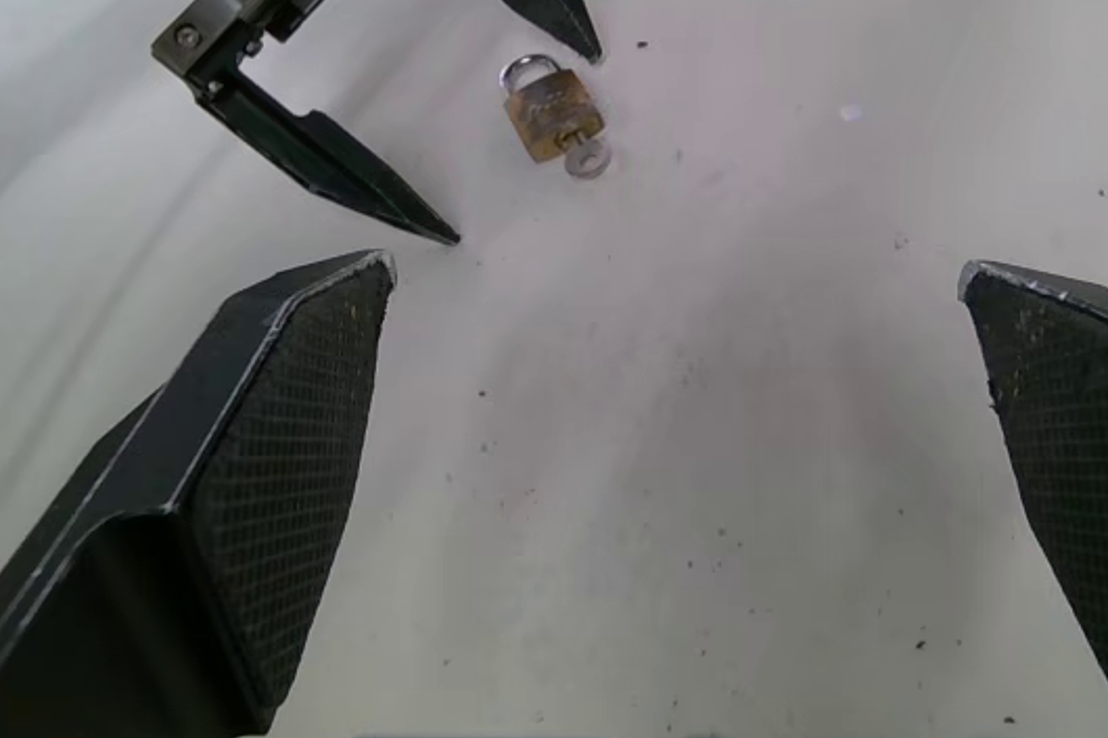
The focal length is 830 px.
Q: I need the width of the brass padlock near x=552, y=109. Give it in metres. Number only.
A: 0.02
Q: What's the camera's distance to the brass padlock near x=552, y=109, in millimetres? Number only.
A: 225
